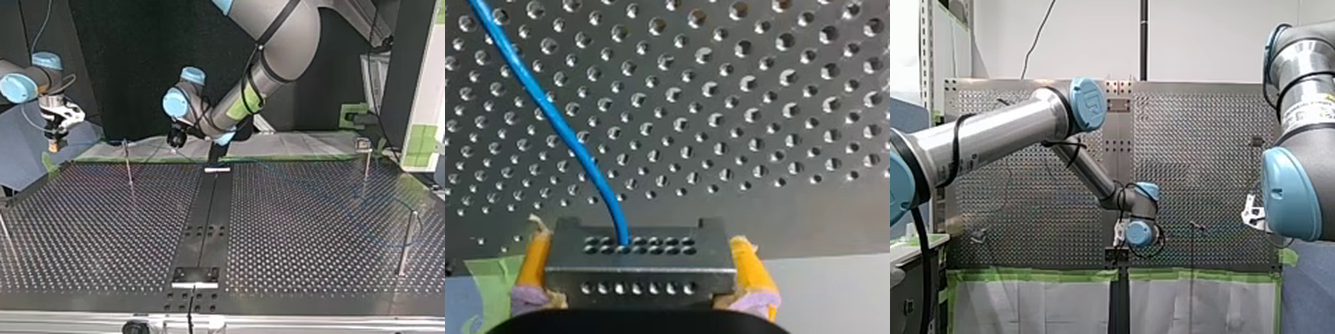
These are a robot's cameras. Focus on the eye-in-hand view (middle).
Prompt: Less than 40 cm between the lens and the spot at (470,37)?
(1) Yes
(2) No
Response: 1

